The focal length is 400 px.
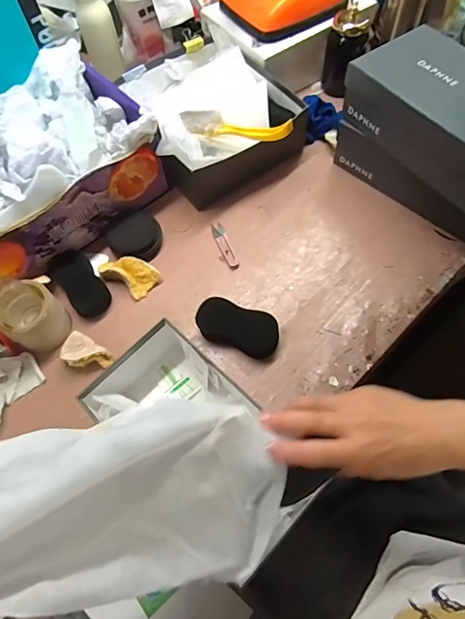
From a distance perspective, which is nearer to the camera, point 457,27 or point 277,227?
point 277,227

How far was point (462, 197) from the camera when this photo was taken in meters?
0.59

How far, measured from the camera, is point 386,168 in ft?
2.25

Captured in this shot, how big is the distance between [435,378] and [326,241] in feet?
1.94

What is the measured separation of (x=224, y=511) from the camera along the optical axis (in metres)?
0.31

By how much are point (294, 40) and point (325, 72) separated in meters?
0.11

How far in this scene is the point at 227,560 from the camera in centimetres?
31.1

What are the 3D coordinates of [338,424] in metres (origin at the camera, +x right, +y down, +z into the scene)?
(0.087, 0.095, 0.329)

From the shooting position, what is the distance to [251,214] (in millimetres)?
746

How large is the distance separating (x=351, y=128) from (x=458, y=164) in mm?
202

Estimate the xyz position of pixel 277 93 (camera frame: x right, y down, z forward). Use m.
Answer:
(0.083, -0.402, 0.746)

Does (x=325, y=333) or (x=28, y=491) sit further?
(x=325, y=333)

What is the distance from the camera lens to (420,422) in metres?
0.33

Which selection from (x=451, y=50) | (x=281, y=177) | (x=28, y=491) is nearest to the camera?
(x=28, y=491)

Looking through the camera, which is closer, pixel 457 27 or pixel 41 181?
pixel 41 181

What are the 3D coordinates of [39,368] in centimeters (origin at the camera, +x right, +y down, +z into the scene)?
(-29.9, 9.1, 62.2)

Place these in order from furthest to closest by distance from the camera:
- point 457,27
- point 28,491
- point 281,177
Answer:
point 457,27, point 281,177, point 28,491

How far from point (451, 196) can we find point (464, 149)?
8.6 cm

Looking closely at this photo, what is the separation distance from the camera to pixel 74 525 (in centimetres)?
28.0

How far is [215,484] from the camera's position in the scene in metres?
0.31

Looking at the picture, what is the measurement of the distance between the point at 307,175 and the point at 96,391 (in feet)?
1.80

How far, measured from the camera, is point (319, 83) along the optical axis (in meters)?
0.87

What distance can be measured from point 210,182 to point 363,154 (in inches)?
10.88
